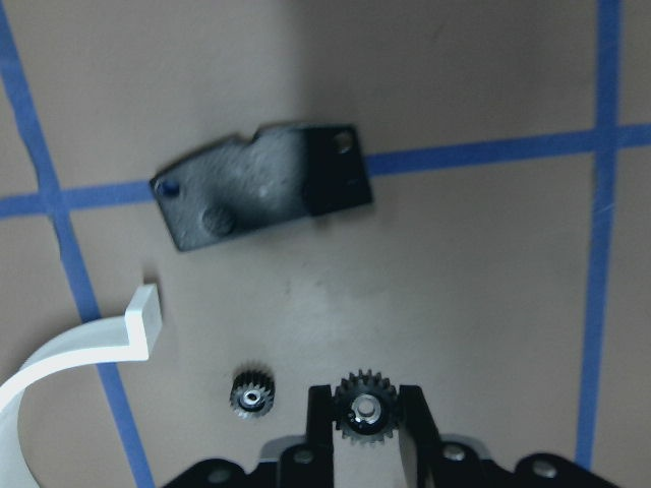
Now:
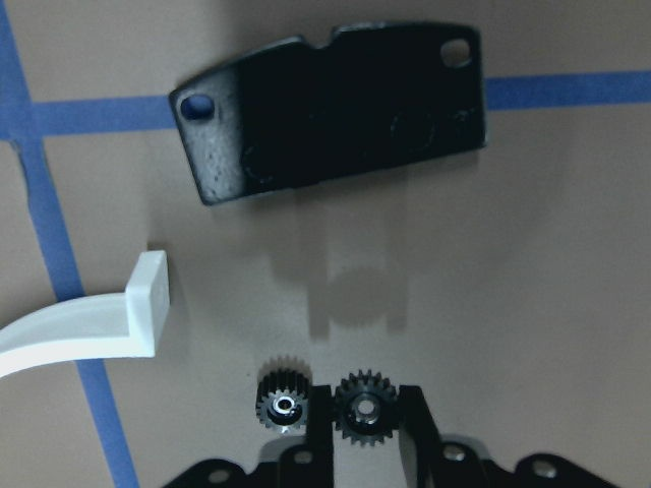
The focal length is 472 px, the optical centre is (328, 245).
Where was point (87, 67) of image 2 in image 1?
[97, 164]
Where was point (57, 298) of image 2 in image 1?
[82, 320]
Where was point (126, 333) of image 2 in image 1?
[127, 343]
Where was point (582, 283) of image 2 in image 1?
[472, 296]
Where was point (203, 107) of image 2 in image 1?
[173, 188]
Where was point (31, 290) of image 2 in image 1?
[64, 316]
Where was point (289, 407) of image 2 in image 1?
[255, 399]
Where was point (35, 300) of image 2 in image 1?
[67, 323]
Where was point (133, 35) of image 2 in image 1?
[126, 142]
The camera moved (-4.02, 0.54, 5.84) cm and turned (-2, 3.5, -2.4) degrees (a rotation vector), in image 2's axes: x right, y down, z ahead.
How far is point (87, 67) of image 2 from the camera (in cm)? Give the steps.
Same point in image 1: (97, 164)
Lens distortion: small
Without the rotation = (97, 164) rotated by (2, -3.5, 2.4) degrees = (62, 133)
Parallax in y = 133 - 67 = 66 px
Pixels from centre = 133 - 245 = -112 px
Depth = (focal length × move down - pixels from centre × move ahead) / parallax = (472 × 0.54 - (-112) × 5.84) / 66 = (254.88 - (-654.08)) / 66 = 908.96 / 66 = 13.8 cm
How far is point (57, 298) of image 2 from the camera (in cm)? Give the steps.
Same point in image 1: (82, 320)
Lens distortion: small
Without the rotation = (82, 320) rotated by (2, -3.5, 2.4) degrees = (43, 294)
Parallax in x = 43 - 57 = -14 px
Pixels from centre = 43 - 328 = -285 px
Depth = (focal length × move right - pixels from centre × move ahead) / parallax = (472 × (-4.02) - (-285) × 5.84) / (-14) = (-1897.44 - (-1664.4)) / (-14) = -233.04 / (-14) = 16.6 cm
